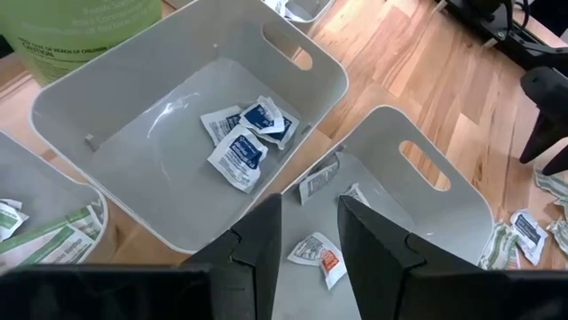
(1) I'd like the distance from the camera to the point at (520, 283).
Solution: I'd say 3.5 centimeters.
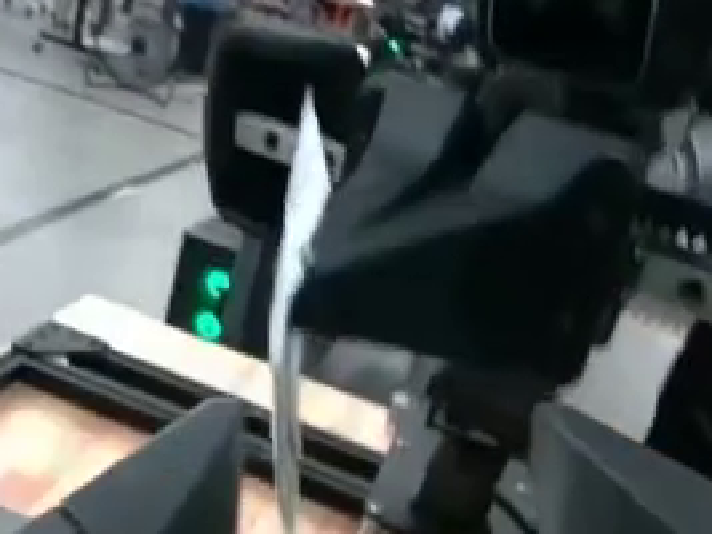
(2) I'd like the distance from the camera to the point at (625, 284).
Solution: I'd say 19.7 centimeters.
